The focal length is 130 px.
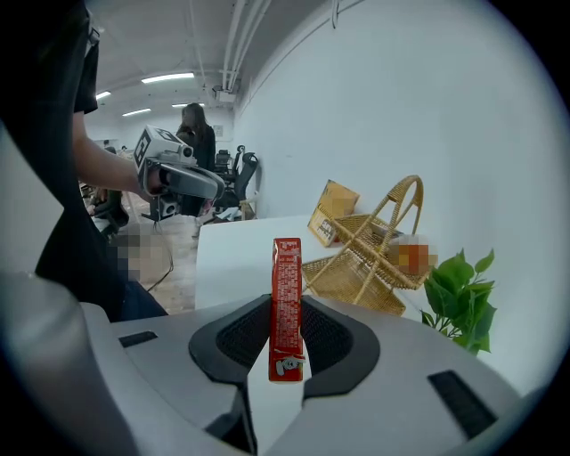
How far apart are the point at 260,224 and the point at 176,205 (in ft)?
1.380

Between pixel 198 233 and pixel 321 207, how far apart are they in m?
1.704

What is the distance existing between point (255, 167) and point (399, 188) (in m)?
1.786

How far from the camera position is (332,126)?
0.569 metres

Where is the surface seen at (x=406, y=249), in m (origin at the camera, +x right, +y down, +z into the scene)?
(0.182, 0.031, 0.160)

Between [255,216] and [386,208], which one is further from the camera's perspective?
[255,216]

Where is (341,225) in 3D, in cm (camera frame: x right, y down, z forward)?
(11.0, -0.7, 25.1)

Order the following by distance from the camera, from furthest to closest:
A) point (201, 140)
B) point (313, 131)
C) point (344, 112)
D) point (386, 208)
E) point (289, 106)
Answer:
point (201, 140)
point (289, 106)
point (313, 131)
point (344, 112)
point (386, 208)

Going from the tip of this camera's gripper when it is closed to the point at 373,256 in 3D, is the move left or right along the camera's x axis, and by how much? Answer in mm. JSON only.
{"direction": "right", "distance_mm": 142}

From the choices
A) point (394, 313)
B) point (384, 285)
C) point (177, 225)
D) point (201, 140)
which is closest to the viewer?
point (394, 313)

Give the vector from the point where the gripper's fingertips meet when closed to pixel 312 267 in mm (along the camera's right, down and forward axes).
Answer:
(79, 51, 245)

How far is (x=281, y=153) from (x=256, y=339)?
1.274 metres

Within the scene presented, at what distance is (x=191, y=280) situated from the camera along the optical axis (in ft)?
3.521

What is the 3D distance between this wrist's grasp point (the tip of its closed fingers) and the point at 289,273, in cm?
1.9

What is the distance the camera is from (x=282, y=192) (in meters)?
1.171

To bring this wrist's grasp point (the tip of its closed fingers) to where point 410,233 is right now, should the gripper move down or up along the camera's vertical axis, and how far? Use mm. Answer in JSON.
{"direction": "up", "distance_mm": 39}

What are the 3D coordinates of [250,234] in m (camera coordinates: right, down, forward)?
(-0.142, 0.022, 0.540)

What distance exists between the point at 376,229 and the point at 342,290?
0.560ft

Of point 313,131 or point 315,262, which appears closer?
point 315,262

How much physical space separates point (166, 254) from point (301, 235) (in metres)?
1.629

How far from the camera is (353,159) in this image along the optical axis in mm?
509

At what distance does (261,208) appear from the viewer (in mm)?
1818

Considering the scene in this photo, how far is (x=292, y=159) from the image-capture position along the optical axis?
3.155ft

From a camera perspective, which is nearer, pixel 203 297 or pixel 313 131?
pixel 203 297

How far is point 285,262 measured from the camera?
0.389 feet

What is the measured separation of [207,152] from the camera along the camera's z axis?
3.836 ft

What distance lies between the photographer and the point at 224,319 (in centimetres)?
6.4
